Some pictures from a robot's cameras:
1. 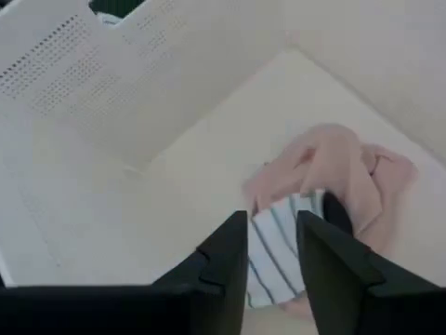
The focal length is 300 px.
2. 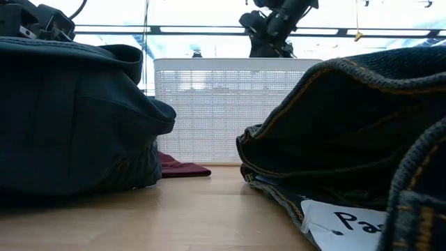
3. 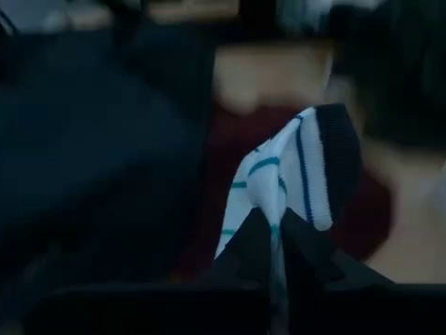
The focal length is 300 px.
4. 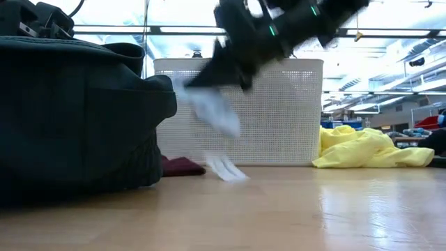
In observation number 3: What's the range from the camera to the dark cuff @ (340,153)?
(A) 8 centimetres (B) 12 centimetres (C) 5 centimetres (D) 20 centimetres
B
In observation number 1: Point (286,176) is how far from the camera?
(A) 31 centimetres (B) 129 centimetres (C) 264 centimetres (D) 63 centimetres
A
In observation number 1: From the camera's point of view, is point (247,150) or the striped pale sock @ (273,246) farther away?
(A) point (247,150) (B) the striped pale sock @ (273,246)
A
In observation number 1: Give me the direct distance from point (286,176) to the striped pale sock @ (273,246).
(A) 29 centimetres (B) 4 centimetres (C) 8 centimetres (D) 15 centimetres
C
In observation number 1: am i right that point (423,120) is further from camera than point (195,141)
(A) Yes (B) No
B
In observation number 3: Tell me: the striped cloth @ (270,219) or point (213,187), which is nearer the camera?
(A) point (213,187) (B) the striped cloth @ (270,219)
B
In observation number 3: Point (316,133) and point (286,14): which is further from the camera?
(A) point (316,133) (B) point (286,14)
B
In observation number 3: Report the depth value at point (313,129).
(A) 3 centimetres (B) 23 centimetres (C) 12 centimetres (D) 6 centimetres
C
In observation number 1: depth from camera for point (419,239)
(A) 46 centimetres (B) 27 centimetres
B
